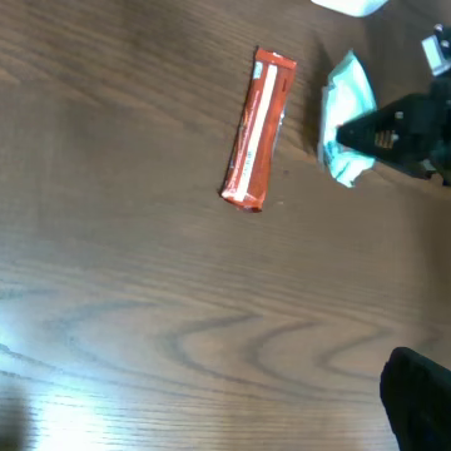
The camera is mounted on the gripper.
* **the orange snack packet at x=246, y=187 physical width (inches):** 1.7
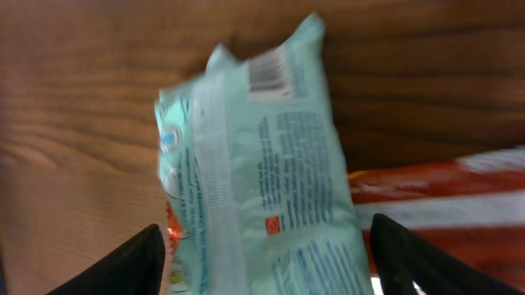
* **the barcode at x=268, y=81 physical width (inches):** 0.6
